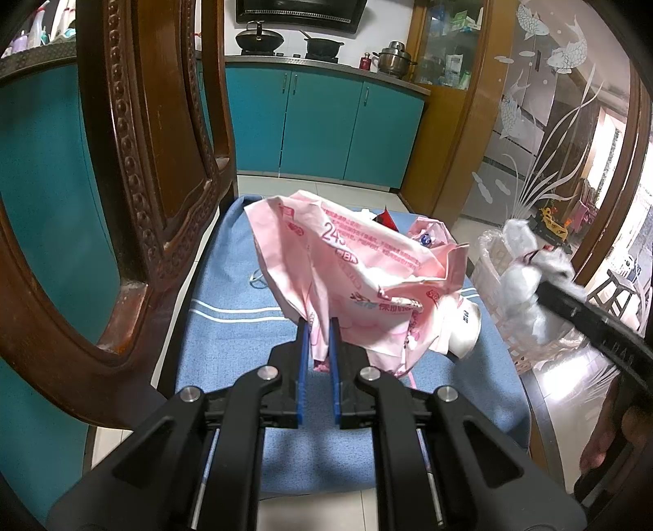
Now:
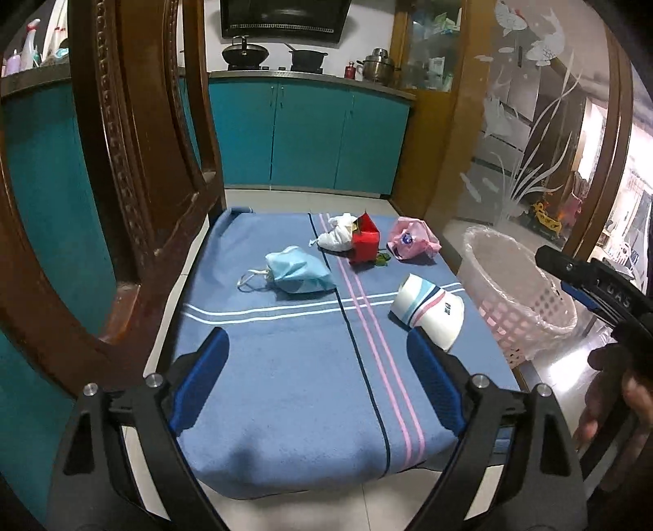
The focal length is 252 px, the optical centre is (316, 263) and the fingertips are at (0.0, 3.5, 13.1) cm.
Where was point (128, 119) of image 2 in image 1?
[139, 97]
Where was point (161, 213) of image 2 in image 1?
[171, 201]
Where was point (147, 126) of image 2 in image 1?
[159, 107]
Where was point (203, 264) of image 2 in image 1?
[214, 256]
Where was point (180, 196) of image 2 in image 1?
[192, 183]
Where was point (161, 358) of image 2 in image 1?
[166, 363]
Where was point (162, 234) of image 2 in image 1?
[171, 224]
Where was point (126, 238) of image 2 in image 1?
[132, 231]
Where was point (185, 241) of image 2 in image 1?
[196, 233]
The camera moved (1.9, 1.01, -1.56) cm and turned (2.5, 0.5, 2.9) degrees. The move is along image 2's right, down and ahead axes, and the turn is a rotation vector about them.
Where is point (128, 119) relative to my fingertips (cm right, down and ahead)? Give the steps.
Match in image 1: (139, 97)
Lens distortion: too large to triangulate
Estimated depth ≈ 13.4 cm
Right of the camera ≈ -15.2 cm
Down from the camera ≈ -11.6 cm
From the fingertips = (right, down, depth) - fingertips = (-15.2, -11.6, 13.4) - (0.0, 3.5, 13.1) = (-15.2, -15.1, 0.3) cm
Between the fingers? no
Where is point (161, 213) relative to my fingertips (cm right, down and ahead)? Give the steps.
Match in image 1: (171, 201)
Lens distortion: too large to triangulate
Estimated depth ≈ 20.6 cm
Right of the camera ≈ -15.0 cm
Down from the camera ≈ -4.9 cm
From the fingertips = (right, down, depth) - fingertips = (-15.0, -4.9, 20.6) - (0.0, 3.5, 13.1) = (-15.0, -8.4, 7.5) cm
Between the fingers? no
